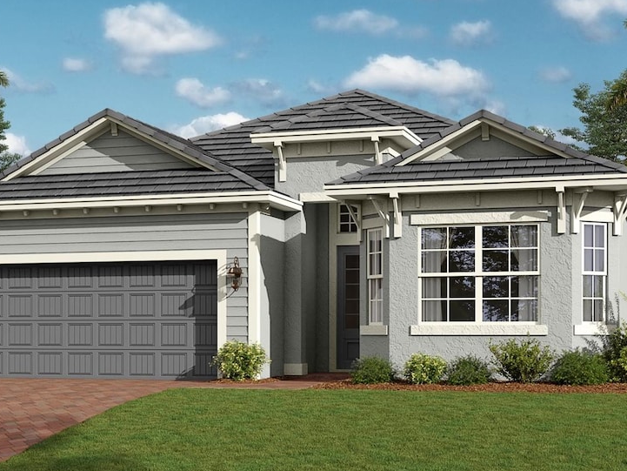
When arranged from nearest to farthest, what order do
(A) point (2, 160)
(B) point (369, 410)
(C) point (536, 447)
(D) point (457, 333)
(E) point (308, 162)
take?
(C) point (536, 447) → (B) point (369, 410) → (D) point (457, 333) → (E) point (308, 162) → (A) point (2, 160)

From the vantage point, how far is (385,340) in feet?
57.0

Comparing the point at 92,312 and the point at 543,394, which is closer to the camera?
the point at 543,394

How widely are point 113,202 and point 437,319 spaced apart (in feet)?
20.5

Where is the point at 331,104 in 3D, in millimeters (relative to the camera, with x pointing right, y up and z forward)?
(412, 2964, 23175)

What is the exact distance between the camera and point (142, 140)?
20.1 m

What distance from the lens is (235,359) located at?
17.9 m

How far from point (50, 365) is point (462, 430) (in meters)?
9.98

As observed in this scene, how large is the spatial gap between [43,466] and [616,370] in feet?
32.2

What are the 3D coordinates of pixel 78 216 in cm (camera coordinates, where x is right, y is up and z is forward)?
(-442, 36, 1921)

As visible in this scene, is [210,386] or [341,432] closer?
[341,432]

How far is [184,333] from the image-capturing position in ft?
61.6

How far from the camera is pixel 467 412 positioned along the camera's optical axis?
13.2 m

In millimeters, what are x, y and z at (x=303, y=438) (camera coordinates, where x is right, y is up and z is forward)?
(-119, -2307, 11675)

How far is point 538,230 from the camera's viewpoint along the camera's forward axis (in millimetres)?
16843

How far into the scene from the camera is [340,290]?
2075 cm

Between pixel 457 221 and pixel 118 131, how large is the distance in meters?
7.26

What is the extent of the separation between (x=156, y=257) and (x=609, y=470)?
10583 millimetres

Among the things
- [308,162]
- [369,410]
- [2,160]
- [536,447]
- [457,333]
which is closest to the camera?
[536,447]

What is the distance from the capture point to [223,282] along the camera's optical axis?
60.5 feet

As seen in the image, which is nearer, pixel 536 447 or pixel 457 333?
pixel 536 447

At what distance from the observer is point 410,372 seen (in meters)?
16.7

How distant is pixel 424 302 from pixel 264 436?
19.8 feet
